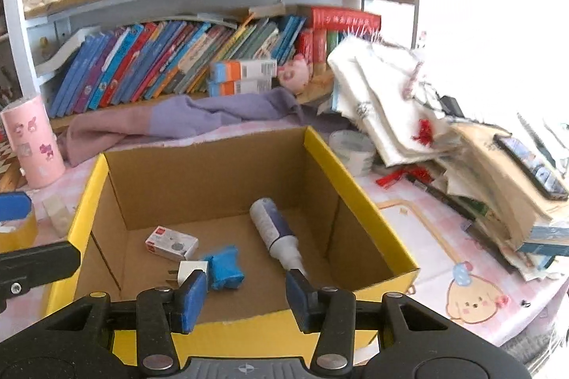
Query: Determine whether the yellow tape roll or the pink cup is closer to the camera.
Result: the yellow tape roll
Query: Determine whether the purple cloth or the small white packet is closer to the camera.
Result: the small white packet
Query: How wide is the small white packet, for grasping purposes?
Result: approx. 3.5 centimeters
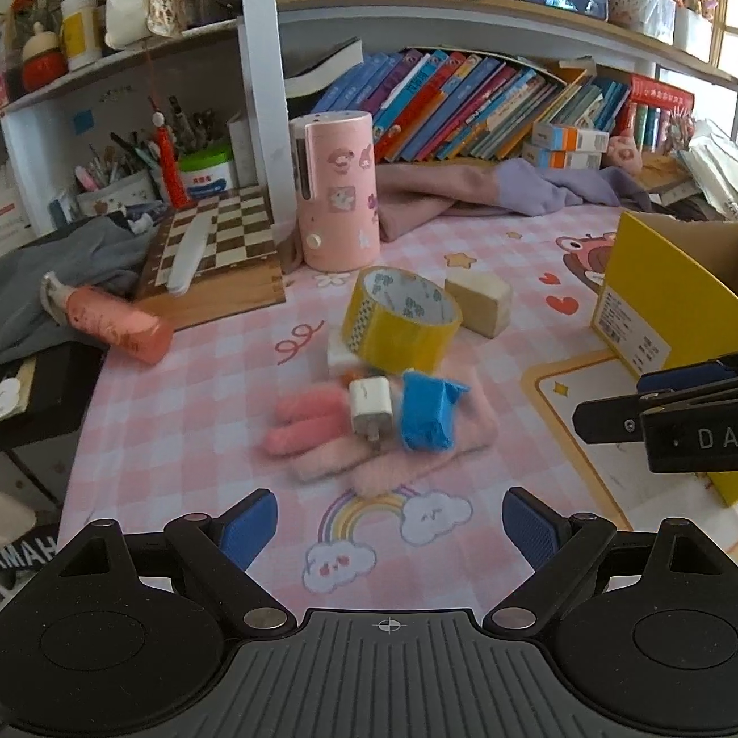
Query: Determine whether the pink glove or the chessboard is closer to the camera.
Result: the pink glove
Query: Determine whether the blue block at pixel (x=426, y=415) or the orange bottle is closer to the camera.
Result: the blue block
